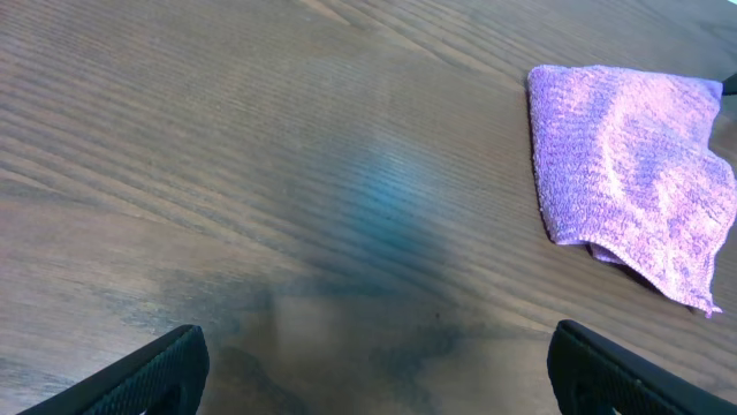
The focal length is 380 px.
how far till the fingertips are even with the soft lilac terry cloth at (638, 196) 15.1 cm more.
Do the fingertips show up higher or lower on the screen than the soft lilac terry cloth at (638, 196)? In the photo, the fingertips appear lower than the soft lilac terry cloth at (638, 196).
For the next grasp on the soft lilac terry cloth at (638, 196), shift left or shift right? The answer is right.
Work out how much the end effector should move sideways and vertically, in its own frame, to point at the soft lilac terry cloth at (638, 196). Move the gripper 17.5 cm right and 2.7 cm down.
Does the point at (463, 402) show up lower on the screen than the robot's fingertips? Yes.
